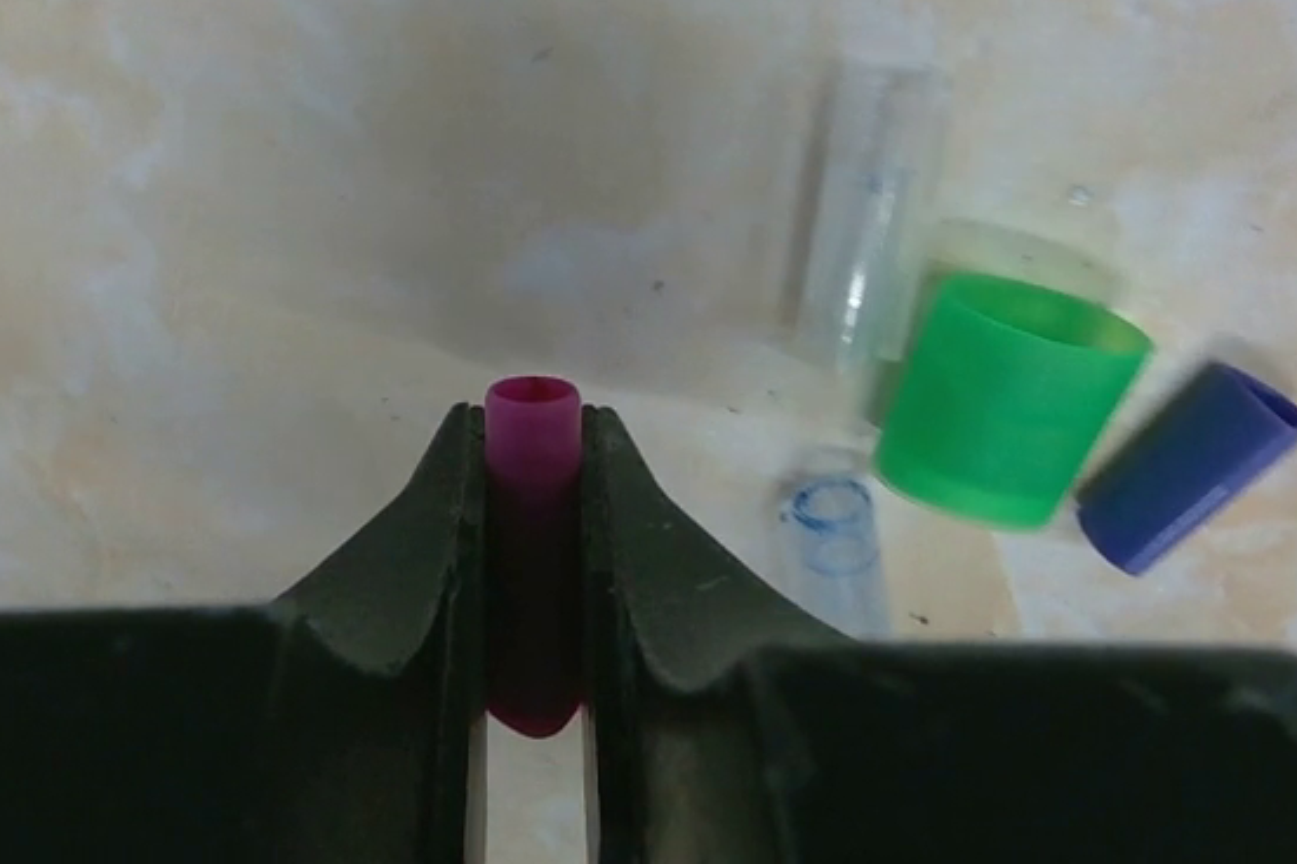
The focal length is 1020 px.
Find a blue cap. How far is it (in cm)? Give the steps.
Location: (1192, 434)
Edge pixels: (1093, 547), (1271, 386)
Size in the image = sqrt((1271 - 1093)**2 + (547 - 386)**2) = 240 px
True size ~ 3.2 cm
Distance from the camera = focal length * true size / size in the image = 1020 * 3.2 / 240 = 13.6 cm
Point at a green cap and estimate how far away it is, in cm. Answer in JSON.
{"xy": [1006, 399], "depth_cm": 13.2}
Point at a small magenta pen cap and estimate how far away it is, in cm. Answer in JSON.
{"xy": [530, 441], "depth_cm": 11.1}
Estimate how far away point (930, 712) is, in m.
0.032
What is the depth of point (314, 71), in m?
0.148
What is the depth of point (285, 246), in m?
0.163
